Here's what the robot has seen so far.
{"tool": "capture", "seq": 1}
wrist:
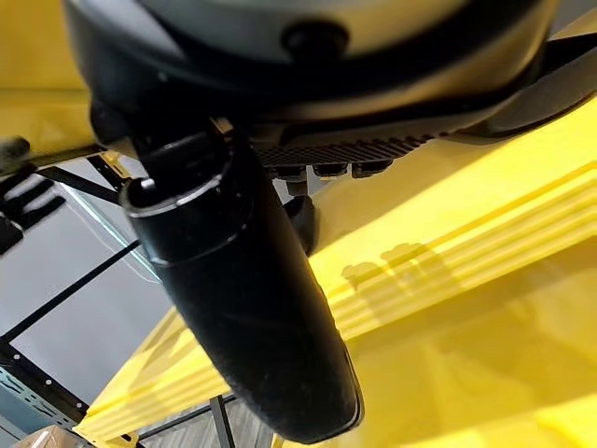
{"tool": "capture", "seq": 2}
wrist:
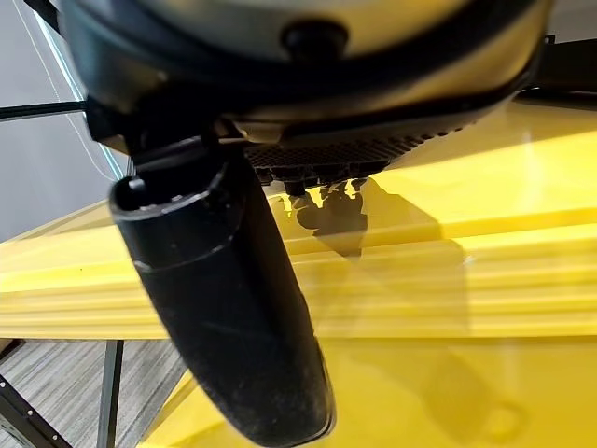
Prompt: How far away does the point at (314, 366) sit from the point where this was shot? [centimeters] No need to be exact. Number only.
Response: 8

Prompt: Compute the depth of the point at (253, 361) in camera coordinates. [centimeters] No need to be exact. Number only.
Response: 7

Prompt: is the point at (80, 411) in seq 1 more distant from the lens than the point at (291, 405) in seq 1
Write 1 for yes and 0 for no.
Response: 1

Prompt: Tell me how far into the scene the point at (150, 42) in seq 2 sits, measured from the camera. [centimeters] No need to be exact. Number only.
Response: 4

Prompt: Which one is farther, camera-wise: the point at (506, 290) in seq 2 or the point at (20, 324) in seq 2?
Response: point at (20, 324) in seq 2

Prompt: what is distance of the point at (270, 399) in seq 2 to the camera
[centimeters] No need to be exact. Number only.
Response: 7

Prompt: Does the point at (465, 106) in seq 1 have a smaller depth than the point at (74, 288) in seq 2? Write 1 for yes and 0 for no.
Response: 1

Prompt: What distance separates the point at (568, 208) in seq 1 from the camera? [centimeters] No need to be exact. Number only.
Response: 18

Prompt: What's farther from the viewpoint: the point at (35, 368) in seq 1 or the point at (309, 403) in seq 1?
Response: point at (35, 368) in seq 1

